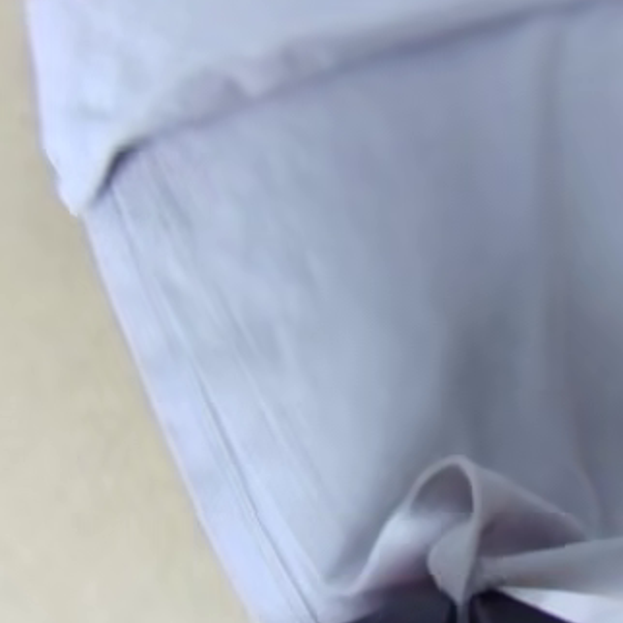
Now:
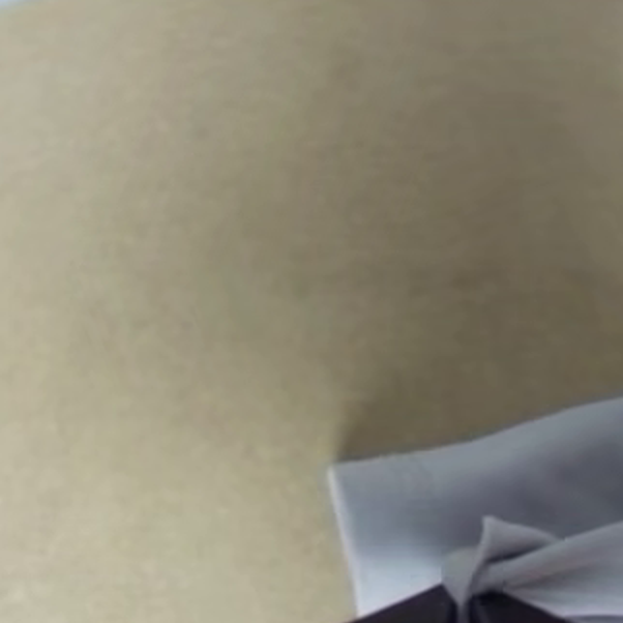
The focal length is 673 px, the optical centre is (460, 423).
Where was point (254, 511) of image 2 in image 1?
[2, 42]
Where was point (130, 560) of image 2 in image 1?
out of view
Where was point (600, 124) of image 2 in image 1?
out of view
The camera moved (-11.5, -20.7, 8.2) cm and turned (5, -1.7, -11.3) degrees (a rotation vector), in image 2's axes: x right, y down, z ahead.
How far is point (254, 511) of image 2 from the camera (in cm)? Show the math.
Same point in image 1: (2, 42)
Lens distortion: too large to triangulate
Depth by eye ≈ 14.7 cm
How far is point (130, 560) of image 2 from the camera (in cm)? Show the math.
Same point in image 1: out of view, so can't triangulate
Depth by eye ≈ 13.9 cm
